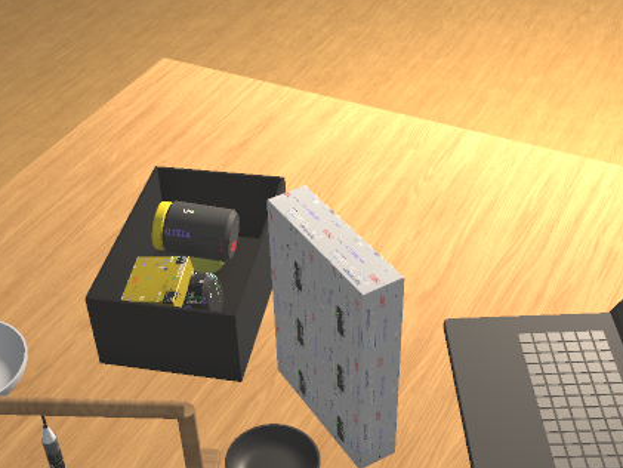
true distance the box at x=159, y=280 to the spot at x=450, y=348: 0.40 metres.
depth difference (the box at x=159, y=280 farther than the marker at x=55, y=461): 0.22 metres.
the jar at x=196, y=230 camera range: 1.33 metres.
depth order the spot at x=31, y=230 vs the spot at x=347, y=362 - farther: The spot at x=31, y=230.
